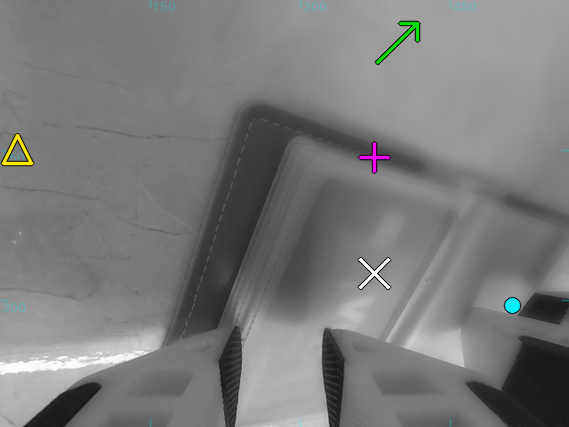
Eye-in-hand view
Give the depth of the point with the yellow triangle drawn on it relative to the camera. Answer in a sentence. The distance from the camera to the point with the yellow triangle drawn on it is 0.066 m.
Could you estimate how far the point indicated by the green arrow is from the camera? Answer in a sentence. In camera coordinates, the point indicated by the green arrow has a depth of 0.085 m.
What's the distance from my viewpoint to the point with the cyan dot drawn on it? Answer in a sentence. Relative to the camera, the point with the cyan dot drawn on it sits at a depth of 0.156 m.
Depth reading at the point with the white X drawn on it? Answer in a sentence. Relative to the camera, the point with the white X drawn on it sits at a depth of 0.111 m.
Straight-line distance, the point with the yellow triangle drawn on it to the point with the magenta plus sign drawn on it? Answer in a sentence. The 3D distance between the point with the yellow triangle drawn on it and the point with the magenta plus sign drawn on it comes to 0.083 m.
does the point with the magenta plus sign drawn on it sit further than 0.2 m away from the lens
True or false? False.
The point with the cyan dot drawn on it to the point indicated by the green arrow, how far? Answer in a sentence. The real-world distance between the point with the cyan dot drawn on it and the point indicated by the green arrow is approximately 0.134 m.
